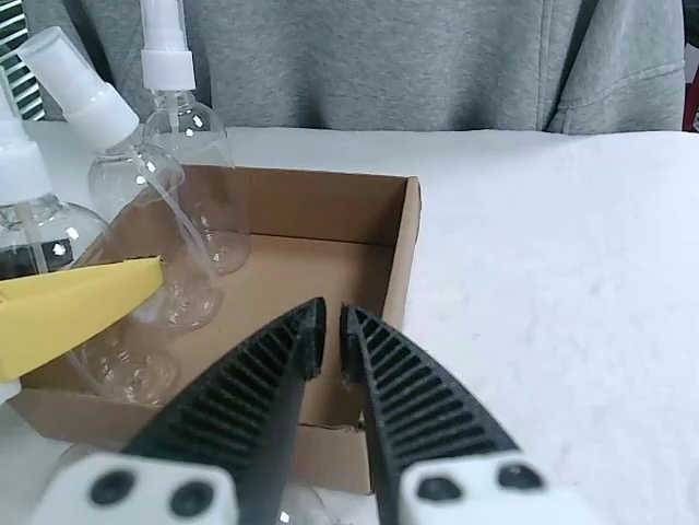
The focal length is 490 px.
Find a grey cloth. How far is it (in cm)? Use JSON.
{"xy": [564, 66], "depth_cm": 44.2}
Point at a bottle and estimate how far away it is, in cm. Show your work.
Location: (132, 175)
Edge pixels: (90, 194), (168, 154)
Span in the image = sqrt((168 - 90)^2 + (194 - 154)^2) = 88 px
Real span: about 4.1 cm
Distance = focal length * real span / span in the image = 490 * 4.1 / 88 = 22.8 cm
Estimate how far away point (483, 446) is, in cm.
8.7
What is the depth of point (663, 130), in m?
0.478
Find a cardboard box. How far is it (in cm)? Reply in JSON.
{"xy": [333, 234], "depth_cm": 34.6}
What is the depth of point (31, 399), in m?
0.210
